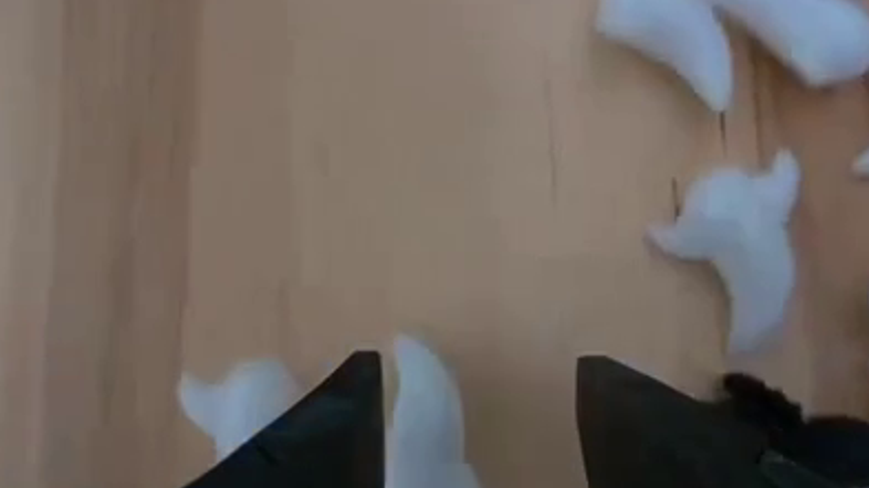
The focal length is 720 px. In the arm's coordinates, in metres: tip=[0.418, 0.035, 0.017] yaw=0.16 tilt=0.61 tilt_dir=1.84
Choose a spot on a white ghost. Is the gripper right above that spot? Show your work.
White ghost: pixel (726, 230)
Spot straight below the gripper: (499, 400)
Gap right in the picture: about 0.041 m
Gap up in the picture: about 0.029 m
Picture right, in the arm's axes = (cos(yaw), sin(yaw)) = (cos(0.16), sin(0.16)) = (0.987, 0.159)
Picture up, in the arm's axes = (-sin(yaw), cos(yaw)) = (-0.159, 0.987)
Move = gap right * picture right + gap up * picture up = 0.041 * (0.987, 0.159) + 0.029 * (-0.159, 0.987) = (0.036, 0.035) m
New position = tip + move = (0.418, 0.035) + (0.036, 0.035) = (0.454, 0.070) m
Distance to move = sqrt(0.036^2 + 0.035^2) = 0.050 m
Lined up (within 0.02 m)? 0.050 >= 0.02, so no
